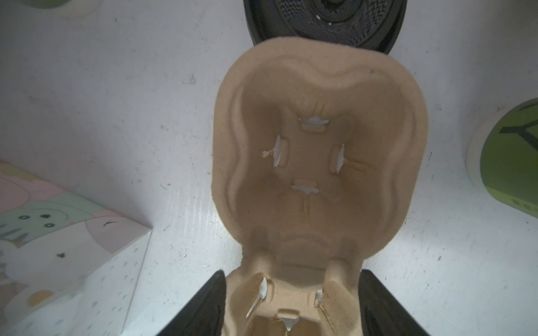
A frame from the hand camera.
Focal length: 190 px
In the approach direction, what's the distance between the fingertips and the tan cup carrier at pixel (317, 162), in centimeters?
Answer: about 5 centimeters
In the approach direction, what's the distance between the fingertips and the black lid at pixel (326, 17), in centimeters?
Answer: about 5 centimeters
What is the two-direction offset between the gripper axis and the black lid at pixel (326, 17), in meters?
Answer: right by 0.02 meters, then up by 0.11 meters
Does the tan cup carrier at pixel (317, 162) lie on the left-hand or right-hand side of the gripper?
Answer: right
